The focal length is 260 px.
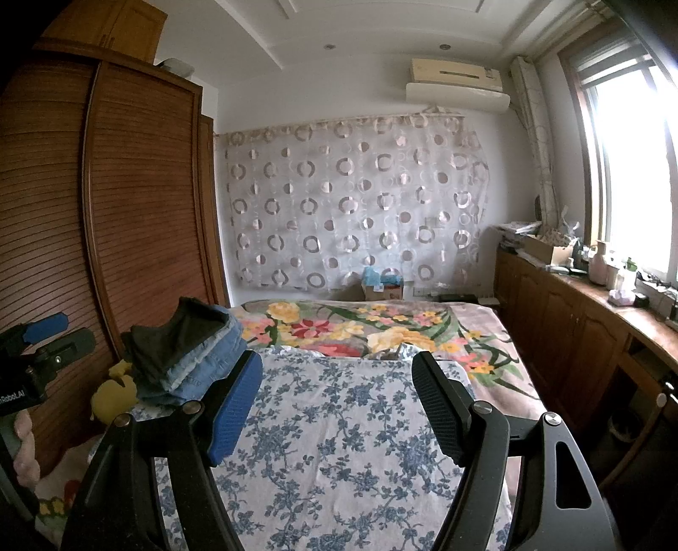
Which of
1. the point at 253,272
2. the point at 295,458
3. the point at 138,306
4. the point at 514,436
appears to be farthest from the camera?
the point at 253,272

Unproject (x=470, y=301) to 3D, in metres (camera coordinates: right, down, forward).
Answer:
(1.065, 0.055, 1.935)

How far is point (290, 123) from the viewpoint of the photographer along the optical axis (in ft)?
6.16

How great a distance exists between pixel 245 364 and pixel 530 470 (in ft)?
0.37

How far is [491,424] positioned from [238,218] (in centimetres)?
244.1

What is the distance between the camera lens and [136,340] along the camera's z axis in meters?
0.39

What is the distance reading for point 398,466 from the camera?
12.09 inches

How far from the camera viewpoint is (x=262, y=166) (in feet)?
6.62

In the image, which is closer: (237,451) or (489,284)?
(237,451)

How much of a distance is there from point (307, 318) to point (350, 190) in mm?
1148

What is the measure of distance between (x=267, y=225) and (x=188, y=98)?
51.56 inches

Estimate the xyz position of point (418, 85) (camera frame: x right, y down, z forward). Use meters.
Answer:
(0.594, -1.519, 1.416)

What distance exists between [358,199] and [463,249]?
3.036ft

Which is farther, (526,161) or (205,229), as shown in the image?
(526,161)

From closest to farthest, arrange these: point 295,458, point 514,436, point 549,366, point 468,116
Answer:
point 514,436 → point 295,458 → point 549,366 → point 468,116

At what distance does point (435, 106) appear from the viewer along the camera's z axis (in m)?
1.62

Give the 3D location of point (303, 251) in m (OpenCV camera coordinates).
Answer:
(-0.279, -0.361, 2.202)

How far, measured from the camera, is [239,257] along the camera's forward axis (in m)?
2.32

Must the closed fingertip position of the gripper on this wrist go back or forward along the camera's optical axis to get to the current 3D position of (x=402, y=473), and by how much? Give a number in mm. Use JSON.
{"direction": "forward", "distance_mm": 165}

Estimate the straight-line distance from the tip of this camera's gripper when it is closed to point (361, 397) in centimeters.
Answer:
36.6

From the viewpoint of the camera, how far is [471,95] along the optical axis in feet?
4.55

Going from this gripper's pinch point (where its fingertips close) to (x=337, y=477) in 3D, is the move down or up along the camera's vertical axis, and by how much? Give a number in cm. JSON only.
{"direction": "down", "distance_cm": 21.1}

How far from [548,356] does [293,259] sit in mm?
2050

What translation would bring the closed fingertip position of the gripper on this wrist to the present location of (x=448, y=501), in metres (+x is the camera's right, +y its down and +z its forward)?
(0.140, 0.224, 0.108)

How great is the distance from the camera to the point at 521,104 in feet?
4.26

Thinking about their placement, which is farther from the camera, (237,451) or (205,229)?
(205,229)

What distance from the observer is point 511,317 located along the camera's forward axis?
5.441ft
